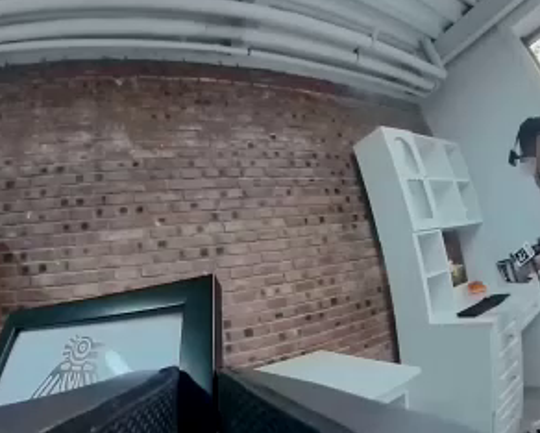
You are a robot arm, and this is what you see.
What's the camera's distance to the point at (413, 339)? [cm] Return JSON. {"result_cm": 151.2}
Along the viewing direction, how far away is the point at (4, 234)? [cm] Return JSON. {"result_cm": 86.3}
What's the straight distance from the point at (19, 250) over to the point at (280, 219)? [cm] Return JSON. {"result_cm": 128.7}
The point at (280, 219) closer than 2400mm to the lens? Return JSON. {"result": true}
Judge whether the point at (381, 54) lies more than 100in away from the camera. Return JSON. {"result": false}
